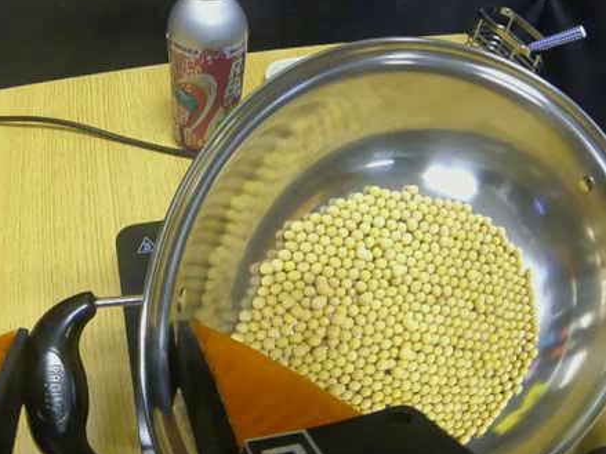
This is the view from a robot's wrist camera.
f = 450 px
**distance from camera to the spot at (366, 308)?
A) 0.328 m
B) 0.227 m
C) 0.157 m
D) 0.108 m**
B) 0.227 m

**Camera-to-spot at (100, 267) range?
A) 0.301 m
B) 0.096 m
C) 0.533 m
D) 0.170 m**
A) 0.301 m

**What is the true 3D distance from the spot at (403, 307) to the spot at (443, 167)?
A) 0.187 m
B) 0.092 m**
B) 0.092 m

